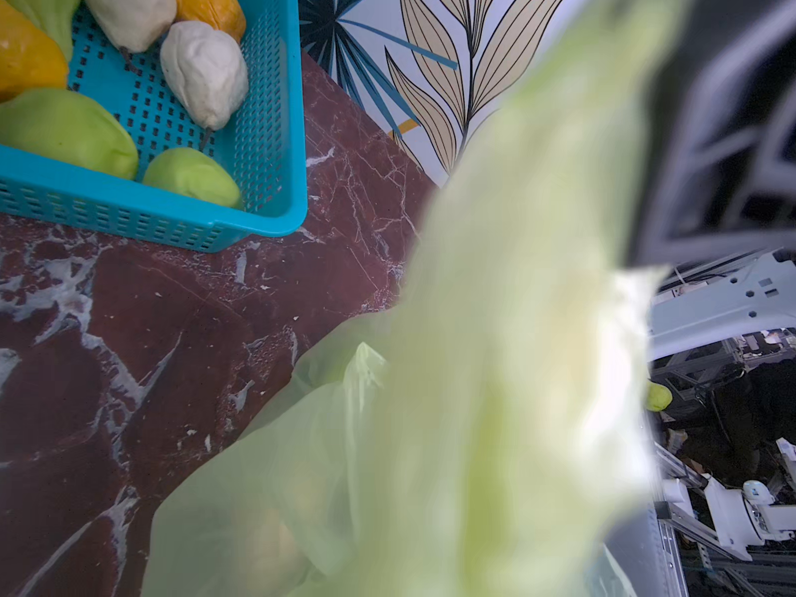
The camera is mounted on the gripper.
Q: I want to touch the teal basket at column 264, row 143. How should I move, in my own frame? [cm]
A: Left by 14.7 cm, up by 6.5 cm and forward by 27.7 cm.
